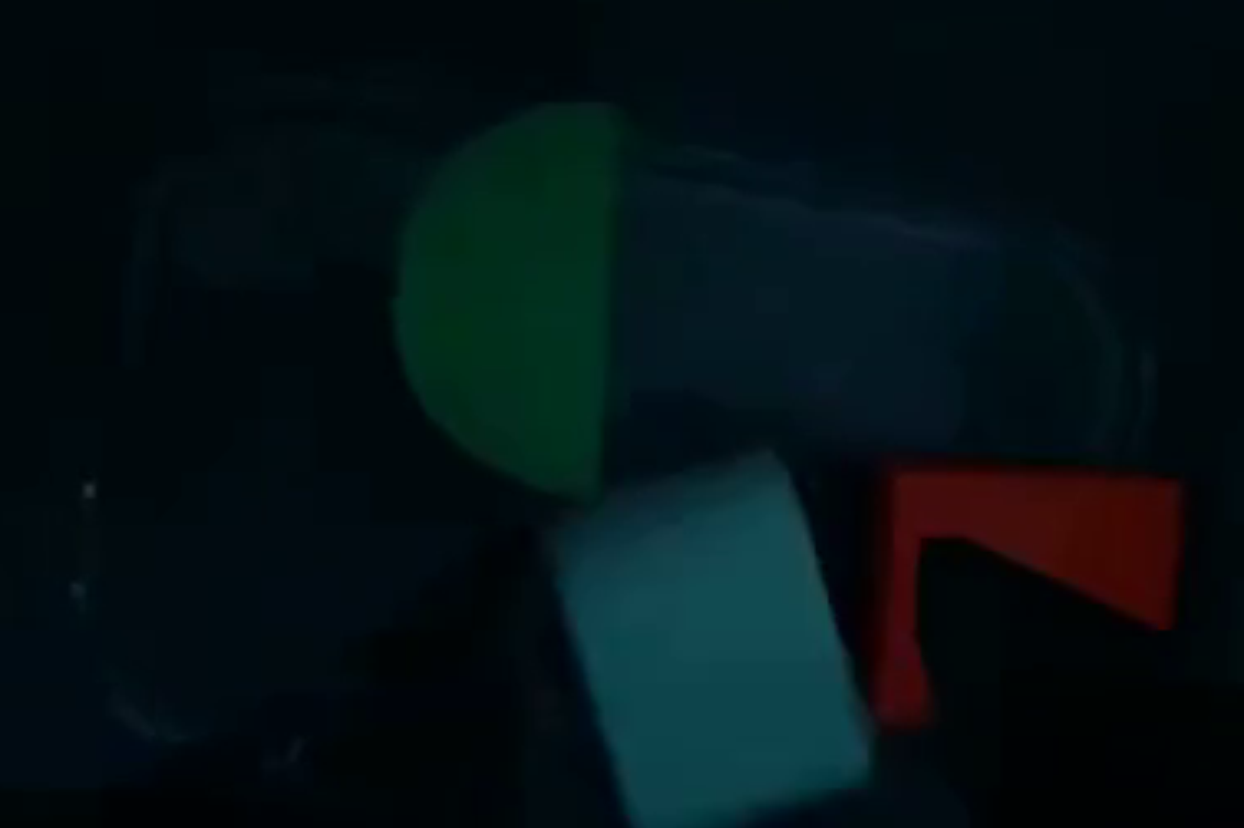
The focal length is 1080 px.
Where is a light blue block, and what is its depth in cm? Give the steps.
Location: (691, 595)
Edge pixels: (589, 689), (829, 614)
Size in the image = √((829 - 589)² + (689 - 614)²) = 251 px
True size ≈ 2.7 cm
Depth = focal length · true size / size in the image = 1080 · 2.7 / 251 = 11.6 cm
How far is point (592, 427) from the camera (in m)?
0.108
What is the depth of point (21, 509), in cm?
11.3
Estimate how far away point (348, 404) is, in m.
0.127
